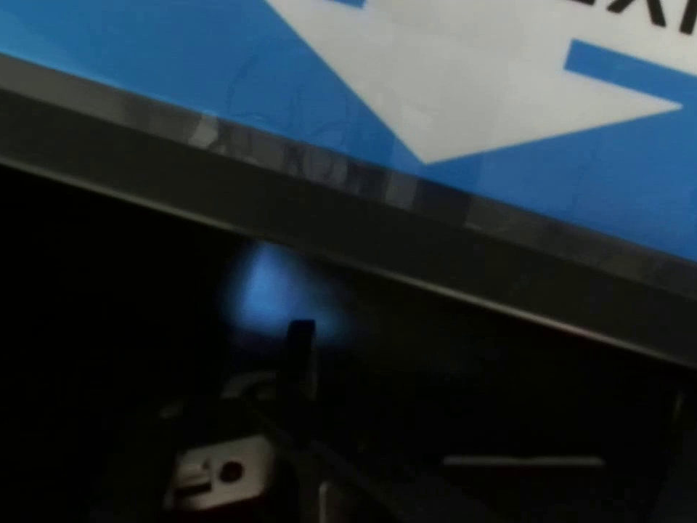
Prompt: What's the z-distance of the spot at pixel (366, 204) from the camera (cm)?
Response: around 11.9 centimetres

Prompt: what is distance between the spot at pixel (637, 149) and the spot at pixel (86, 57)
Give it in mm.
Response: around 124 millimetres

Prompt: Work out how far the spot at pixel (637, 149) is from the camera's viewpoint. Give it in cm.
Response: around 11.7 centimetres

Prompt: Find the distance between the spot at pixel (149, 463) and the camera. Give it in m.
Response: around 0.092 metres

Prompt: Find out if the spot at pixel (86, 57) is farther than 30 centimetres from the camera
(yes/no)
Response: no

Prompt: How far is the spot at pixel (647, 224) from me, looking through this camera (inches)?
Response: around 4.6 inches

